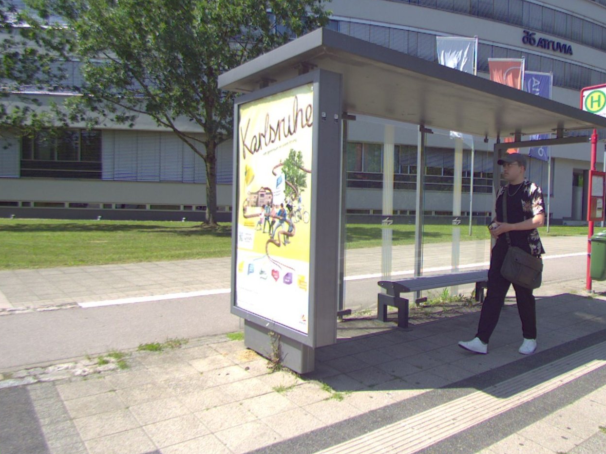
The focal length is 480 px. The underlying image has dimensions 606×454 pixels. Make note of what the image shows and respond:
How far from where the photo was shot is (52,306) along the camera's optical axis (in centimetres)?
571

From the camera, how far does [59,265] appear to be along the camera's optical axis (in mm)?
8483

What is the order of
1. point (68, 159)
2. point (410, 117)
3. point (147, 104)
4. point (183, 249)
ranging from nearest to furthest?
point (410, 117) < point (183, 249) < point (147, 104) < point (68, 159)

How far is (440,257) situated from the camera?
35.2 ft

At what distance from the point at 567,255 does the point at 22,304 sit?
11270 mm

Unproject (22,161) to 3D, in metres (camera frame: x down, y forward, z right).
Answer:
(-3.36, 27.49, -14.81)

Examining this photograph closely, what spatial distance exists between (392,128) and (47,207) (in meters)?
26.3

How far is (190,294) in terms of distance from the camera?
6.47 m

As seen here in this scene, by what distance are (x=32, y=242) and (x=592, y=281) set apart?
37.2 ft

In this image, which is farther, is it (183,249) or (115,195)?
(115,195)

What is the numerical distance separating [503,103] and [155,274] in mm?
5674

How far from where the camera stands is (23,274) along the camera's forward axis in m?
7.65

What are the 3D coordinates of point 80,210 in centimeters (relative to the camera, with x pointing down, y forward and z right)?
(-84, 2735, -1179)

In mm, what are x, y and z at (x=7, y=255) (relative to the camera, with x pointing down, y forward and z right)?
(484, 9302, -5233)

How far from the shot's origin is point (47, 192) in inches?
1077

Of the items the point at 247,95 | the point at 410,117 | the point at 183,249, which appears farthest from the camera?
the point at 183,249

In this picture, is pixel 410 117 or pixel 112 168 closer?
pixel 410 117

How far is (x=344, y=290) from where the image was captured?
22.6 feet

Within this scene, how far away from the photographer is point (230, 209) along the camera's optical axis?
2757 cm

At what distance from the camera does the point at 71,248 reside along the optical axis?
10465 mm

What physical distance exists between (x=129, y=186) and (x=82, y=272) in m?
20.4

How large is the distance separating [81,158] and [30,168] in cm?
276

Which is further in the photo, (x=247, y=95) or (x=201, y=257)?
(x=201, y=257)
